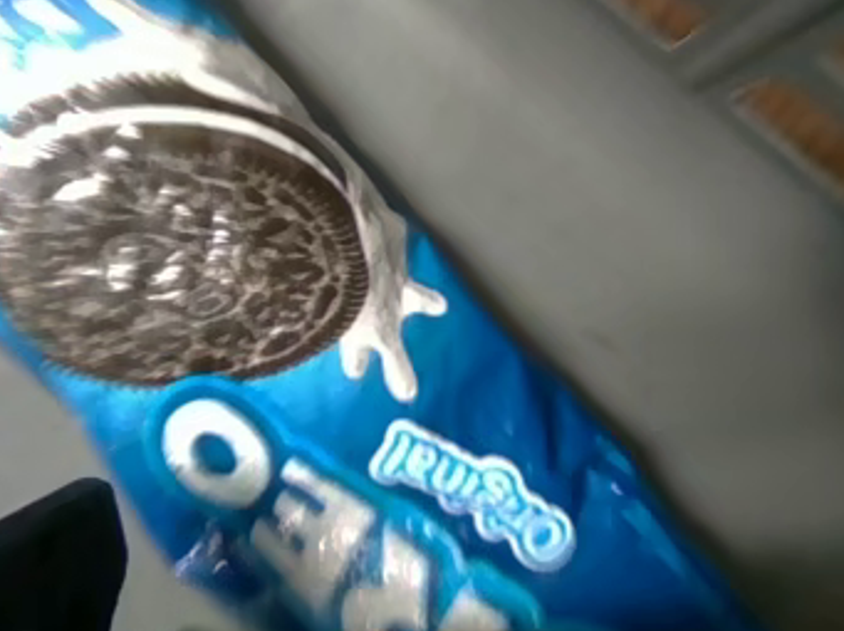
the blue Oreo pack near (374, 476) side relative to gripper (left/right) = Left.
